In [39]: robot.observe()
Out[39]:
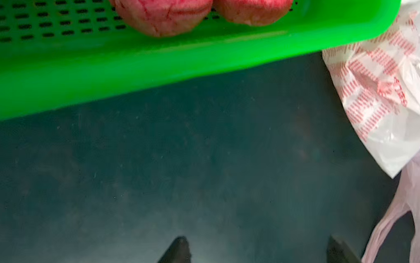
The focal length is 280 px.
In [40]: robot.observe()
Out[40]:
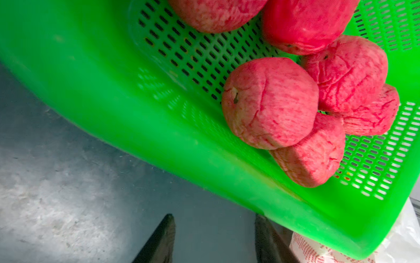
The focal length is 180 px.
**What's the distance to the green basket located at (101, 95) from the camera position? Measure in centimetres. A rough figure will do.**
It's about 6 cm away.

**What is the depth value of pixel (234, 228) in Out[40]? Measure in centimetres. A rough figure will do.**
22 cm from the camera.

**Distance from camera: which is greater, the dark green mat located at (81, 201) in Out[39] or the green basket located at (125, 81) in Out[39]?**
Probably the dark green mat.

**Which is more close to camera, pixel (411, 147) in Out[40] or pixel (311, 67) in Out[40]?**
Pixel (311, 67) in Out[40], it seems.

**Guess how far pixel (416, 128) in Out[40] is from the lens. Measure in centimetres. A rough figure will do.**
It's about 22 cm away.

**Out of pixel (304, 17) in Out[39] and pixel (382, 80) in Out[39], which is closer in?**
Pixel (382, 80) in Out[39] is closer to the camera.

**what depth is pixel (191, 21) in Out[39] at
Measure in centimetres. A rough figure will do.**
19 cm from the camera.

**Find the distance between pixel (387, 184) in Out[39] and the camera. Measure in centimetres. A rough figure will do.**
Roughly 34 cm.

